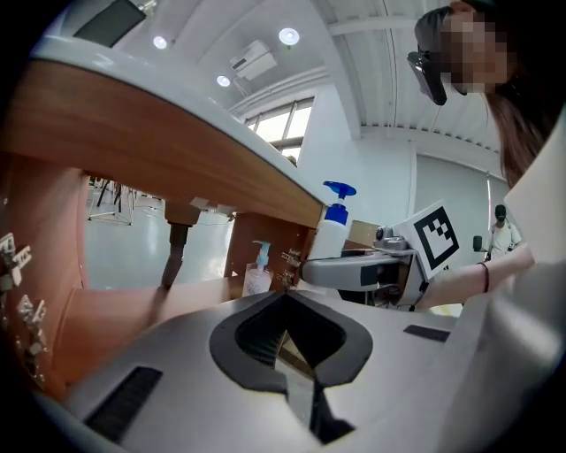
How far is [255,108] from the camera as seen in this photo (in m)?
4.175

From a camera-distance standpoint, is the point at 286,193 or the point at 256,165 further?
the point at 286,193

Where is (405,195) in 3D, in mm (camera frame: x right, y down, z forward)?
(1945, -477, 1698)

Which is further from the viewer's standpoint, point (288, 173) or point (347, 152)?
point (347, 152)

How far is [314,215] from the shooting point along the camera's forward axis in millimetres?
339

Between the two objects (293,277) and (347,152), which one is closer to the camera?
(293,277)

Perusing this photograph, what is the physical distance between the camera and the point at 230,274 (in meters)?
0.563

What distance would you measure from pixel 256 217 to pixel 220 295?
0.973ft

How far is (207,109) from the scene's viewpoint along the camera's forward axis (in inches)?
3.59

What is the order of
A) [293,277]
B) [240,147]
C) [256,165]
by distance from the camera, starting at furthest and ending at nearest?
[293,277] → [256,165] → [240,147]

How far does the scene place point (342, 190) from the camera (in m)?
0.169

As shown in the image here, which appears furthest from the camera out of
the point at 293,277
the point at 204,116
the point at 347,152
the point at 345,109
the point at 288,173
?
the point at 347,152

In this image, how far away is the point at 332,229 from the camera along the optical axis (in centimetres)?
14.6

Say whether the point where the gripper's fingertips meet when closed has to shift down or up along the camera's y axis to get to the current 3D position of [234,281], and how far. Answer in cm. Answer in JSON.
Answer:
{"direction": "down", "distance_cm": 14.4}

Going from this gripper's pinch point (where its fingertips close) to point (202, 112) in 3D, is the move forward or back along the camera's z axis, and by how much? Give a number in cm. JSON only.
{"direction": "back", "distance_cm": 2.0}

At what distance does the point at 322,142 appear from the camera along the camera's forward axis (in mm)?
2598

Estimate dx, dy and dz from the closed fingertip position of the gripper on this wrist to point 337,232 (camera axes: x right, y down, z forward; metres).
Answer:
(0.052, -0.045, 0.036)

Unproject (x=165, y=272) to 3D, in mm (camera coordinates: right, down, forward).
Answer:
(-288, 115, 252)

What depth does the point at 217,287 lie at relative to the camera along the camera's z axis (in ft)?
1.178

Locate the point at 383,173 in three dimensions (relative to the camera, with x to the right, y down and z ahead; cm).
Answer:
(168.6, -86.9, 190.5)

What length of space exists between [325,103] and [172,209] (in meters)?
4.062

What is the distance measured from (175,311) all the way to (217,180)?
0.980 feet

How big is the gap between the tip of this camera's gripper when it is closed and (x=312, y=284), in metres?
0.026

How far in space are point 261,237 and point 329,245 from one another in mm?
365

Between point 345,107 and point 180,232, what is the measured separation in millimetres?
2520

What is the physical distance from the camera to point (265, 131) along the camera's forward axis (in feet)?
13.522

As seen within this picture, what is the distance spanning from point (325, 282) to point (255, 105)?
632.6 cm
